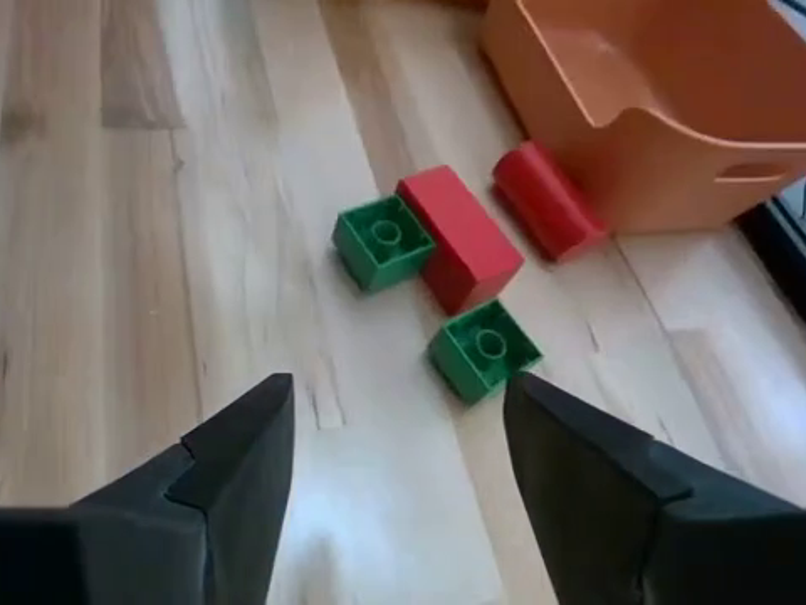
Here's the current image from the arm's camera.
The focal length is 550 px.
* **the small orange plastic bin at x=685, y=106 distance from viewpoint:** 35.4 centimeters
* **the small green block at x=383, y=242_width:** 3.8 centimeters
